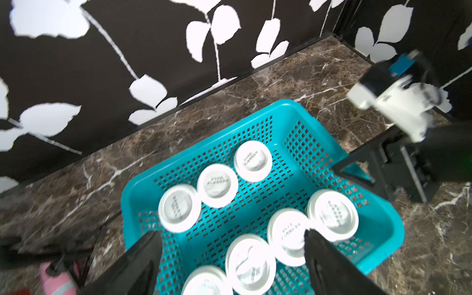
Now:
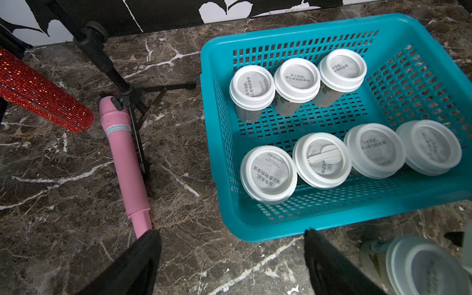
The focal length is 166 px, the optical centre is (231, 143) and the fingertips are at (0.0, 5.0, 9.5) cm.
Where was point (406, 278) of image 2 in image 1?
out of view
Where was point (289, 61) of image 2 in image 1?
[205, 169]
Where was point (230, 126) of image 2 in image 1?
[175, 237]
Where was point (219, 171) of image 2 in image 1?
out of view
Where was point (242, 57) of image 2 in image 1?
[164, 179]
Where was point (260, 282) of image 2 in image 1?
out of view
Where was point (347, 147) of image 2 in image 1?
[268, 244]
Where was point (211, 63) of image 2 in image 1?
[133, 204]
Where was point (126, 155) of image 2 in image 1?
out of view
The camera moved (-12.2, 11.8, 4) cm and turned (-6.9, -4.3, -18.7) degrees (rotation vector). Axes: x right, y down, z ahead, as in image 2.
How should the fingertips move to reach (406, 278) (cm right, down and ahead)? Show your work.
Match in image 1: out of view, so can't triangulate
Depth ≈ 17.0 cm
Right of the camera ≈ 18.0 cm
Down from the camera ≈ 13.1 cm
Offset = (right, down, depth) − fingertips = (18.0, 13.1, 17.0) − (0.0, 5.0, 9.5) = (18.0, 8.1, 7.5) cm
If I closed now, would that point be between the fingertips? no
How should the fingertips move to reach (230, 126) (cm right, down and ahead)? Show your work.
Match in image 1: (175, 237)
Lens distortion: small, but non-square pixels can throw off triangulation
Depth ≈ 29.9 cm
Right of the camera ≈ -0.2 cm
Down from the camera ≈ -2.8 cm
Offset = (right, down, depth) − fingertips = (-0.2, -2.8, 29.9) − (0.0, 5.0, 9.5) = (-0.2, -7.8, 20.4) cm
If I closed now, would that point be between the fingertips? no
